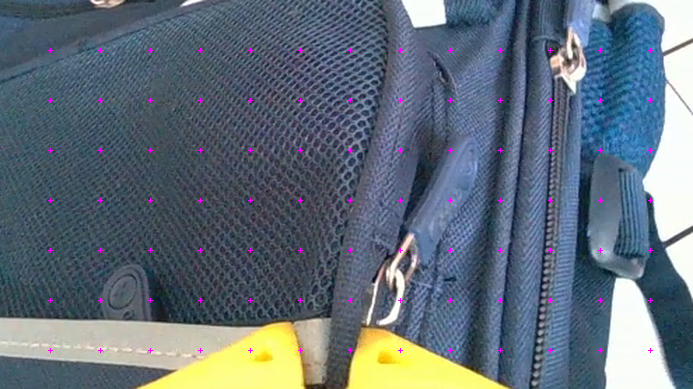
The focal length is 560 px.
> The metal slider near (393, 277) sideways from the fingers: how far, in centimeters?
1cm to the right.
